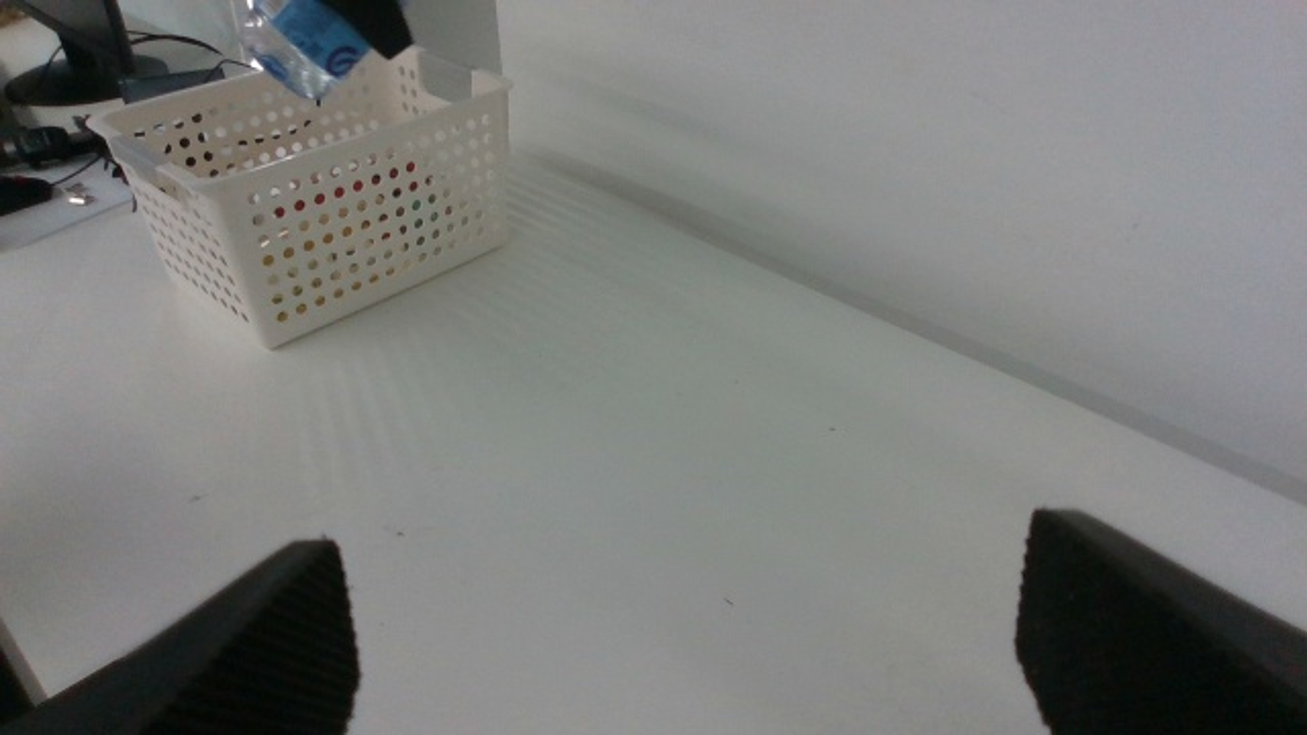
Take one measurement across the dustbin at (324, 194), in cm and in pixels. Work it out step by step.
Real span ~ 29.2 cm
Opposite edges: (152, 239), (507, 147)
Span in the image = sqrt((507 - 152)**2 + (239 - 147)**2) = 367 px
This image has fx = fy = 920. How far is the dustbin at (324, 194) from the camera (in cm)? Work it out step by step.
Distance from the camera = focal length * real span / span in the image = 920 * 29.2 / 367 = 73.2 cm
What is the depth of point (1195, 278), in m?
0.60
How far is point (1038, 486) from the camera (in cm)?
56.9
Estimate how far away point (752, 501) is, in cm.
55.9
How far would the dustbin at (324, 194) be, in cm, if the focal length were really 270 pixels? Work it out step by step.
Distance from the camera = focal length * real span / span in the image = 270 * 29.2 / 367 = 21.5 cm
